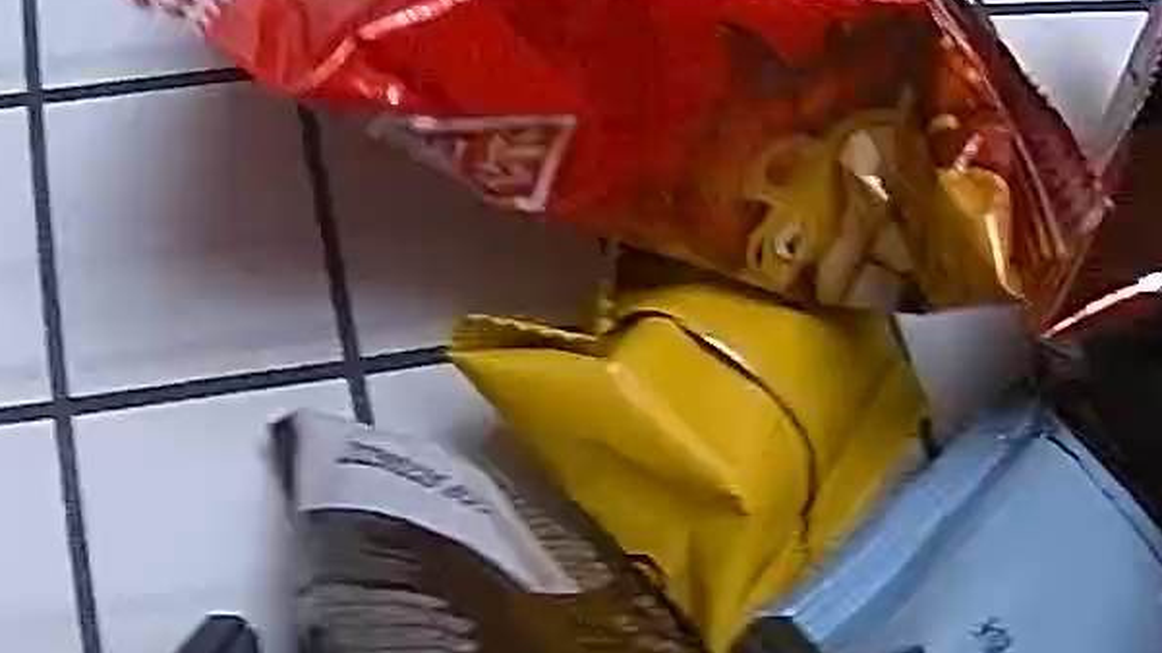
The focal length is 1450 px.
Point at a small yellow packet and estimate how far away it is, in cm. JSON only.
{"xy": [724, 424], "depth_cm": 15.8}
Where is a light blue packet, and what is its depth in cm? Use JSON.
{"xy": [1002, 582], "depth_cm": 16.0}
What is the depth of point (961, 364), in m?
0.20
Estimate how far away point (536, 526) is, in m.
0.16
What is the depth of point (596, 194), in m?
0.16
